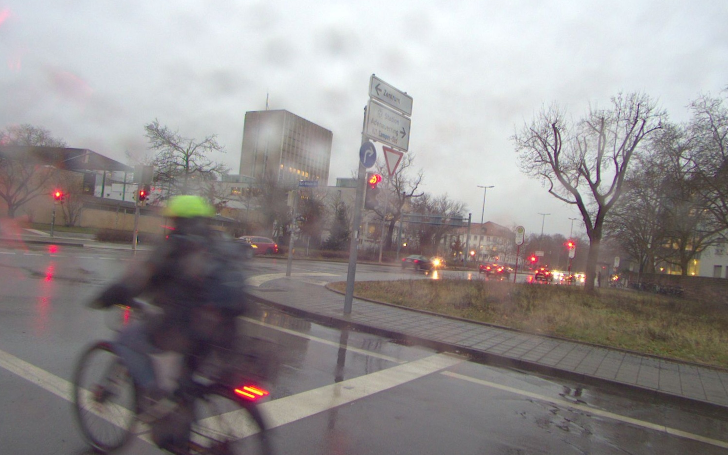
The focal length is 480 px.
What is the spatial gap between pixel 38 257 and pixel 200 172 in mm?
42566

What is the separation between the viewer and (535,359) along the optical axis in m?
8.23

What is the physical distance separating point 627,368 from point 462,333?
307 cm

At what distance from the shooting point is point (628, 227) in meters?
62.3

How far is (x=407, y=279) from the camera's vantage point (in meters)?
20.1

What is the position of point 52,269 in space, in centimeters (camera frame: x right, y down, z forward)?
(-825, 108, 1285)

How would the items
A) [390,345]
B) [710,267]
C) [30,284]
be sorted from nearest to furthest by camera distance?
[390,345] → [30,284] → [710,267]

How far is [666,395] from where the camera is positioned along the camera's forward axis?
685cm

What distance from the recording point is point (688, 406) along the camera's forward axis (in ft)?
22.1

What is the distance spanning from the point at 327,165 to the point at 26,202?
41156 millimetres

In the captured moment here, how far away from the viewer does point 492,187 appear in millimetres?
72715

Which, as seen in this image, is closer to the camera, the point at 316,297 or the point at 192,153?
the point at 316,297

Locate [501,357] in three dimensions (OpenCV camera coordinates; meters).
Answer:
(2.37, 2.16, 8.21)

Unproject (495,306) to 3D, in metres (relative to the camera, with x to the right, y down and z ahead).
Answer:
(3.64, 2.09, 13.19)

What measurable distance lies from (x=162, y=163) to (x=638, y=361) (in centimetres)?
5198

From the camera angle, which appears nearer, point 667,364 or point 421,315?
point 667,364

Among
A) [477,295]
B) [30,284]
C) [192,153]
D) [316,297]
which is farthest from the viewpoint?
[192,153]

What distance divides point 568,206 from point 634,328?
43.7ft

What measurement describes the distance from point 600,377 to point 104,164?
269ft

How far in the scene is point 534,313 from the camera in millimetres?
12541

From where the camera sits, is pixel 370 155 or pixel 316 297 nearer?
pixel 370 155

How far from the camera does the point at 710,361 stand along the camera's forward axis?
9226 mm

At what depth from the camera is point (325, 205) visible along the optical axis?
1122 centimetres
